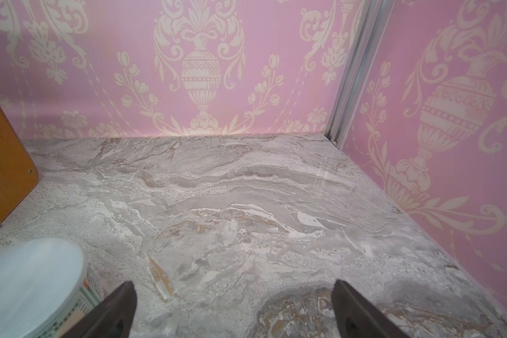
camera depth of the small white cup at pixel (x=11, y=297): 5 inches
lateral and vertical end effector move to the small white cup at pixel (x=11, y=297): Left: 5 inches; down: 1 inch
